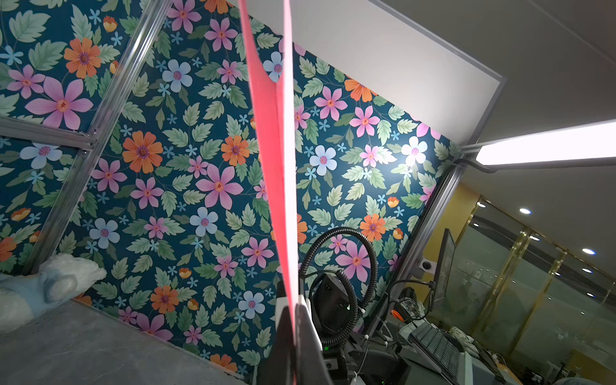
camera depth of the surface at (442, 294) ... 0.621 metres
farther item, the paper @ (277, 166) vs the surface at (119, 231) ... the surface at (119, 231)
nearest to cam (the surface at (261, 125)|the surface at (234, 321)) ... the surface at (261, 125)
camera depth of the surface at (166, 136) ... 0.647 metres
